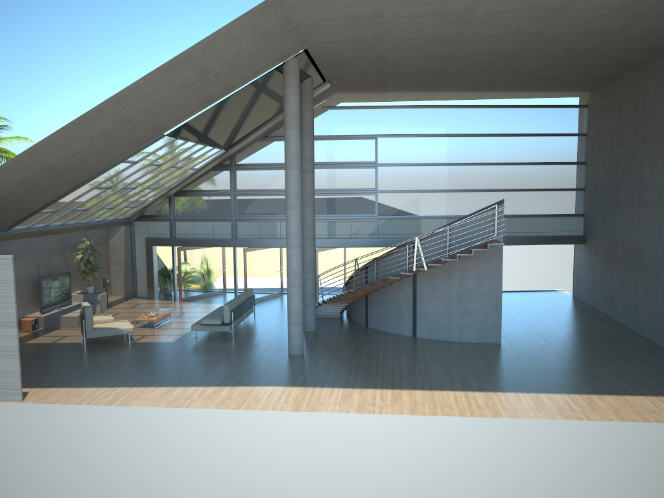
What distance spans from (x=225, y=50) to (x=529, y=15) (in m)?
5.73

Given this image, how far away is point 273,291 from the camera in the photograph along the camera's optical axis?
69.7ft

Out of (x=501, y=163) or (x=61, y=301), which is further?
(x=501, y=163)

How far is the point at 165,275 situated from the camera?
22.1 meters

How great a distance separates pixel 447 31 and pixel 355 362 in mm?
7390

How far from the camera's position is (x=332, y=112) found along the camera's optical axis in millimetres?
19368

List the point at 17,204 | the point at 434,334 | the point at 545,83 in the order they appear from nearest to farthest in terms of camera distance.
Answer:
1. the point at 17,204
2. the point at 434,334
3. the point at 545,83

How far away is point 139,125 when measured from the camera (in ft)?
39.7

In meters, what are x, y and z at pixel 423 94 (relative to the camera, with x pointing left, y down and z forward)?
(-3.13, -5.25, 19.60)

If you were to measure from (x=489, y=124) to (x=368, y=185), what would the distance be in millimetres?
4581

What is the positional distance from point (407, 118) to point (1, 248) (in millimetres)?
12889

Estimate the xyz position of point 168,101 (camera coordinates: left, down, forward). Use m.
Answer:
(3.31, -2.99, 11.67)

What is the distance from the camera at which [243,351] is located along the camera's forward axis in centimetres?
1409

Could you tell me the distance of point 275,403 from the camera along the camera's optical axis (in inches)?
416

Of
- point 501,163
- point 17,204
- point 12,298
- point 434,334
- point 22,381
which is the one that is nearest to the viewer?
point 12,298

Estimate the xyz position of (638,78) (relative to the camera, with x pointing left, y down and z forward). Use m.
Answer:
(-8.25, -4.59, 15.49)

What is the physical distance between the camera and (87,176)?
13.6 meters

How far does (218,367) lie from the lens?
1280 cm

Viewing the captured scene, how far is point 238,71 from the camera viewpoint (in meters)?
12.1

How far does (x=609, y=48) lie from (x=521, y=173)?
6.60 metres

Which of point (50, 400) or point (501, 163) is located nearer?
point (50, 400)

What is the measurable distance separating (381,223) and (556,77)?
22.9ft

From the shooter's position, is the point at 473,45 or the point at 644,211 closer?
the point at 473,45
